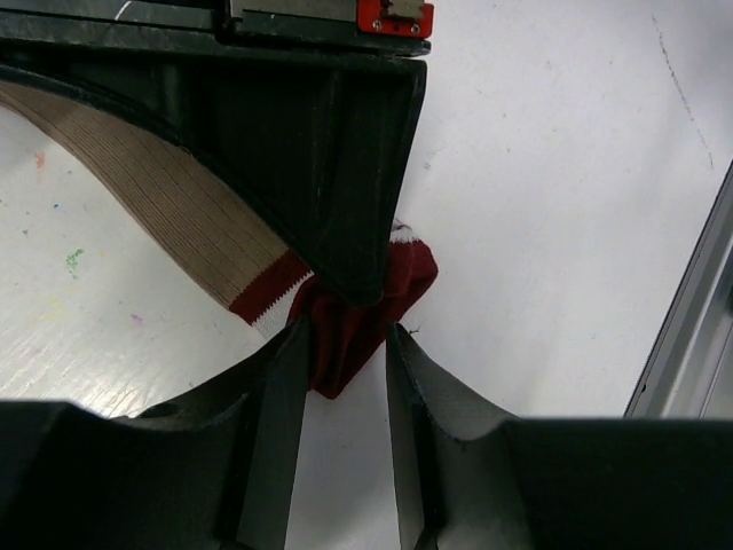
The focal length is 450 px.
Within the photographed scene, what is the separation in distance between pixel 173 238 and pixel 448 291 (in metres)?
0.11

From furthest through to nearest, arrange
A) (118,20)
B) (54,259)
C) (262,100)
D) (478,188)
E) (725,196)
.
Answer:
(725,196), (478,188), (54,259), (262,100), (118,20)

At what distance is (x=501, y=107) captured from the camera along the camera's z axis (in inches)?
8.74

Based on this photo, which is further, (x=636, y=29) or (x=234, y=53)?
(x=636, y=29)

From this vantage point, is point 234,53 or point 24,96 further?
point 24,96

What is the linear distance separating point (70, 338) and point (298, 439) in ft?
0.28

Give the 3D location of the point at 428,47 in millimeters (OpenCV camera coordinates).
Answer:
(16, -58, 113)

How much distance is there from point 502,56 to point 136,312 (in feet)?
0.69

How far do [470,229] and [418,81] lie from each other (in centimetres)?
9.3

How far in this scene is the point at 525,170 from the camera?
0.711ft

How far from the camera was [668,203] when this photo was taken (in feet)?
0.78

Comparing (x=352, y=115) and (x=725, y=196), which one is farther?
(x=725, y=196)

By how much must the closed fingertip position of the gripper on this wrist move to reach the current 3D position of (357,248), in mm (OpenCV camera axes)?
(4, -27, -4)

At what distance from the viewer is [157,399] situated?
0.501 ft

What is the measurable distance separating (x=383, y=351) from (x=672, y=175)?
0.635ft

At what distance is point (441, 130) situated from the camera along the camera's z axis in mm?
209

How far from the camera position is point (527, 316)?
0.650 ft

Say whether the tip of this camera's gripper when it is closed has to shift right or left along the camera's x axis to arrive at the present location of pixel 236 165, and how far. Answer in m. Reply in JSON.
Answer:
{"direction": "left", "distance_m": 0.029}

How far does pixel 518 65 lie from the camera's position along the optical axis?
9.11 inches

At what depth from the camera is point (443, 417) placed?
73mm

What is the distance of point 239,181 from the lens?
0.12 metres

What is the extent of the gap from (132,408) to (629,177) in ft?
0.83

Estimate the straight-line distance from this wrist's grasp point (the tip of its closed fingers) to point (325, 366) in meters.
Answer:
0.02

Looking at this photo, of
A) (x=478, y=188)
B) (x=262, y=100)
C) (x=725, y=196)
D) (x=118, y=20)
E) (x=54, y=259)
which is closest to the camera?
(x=118, y=20)

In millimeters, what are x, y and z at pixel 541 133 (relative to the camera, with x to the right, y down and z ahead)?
(89, -73, 225)

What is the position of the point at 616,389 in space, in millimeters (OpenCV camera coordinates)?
(114, 50, 202)

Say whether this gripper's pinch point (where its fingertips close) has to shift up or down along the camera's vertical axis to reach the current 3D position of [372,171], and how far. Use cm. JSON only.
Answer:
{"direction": "up", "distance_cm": 4.9}
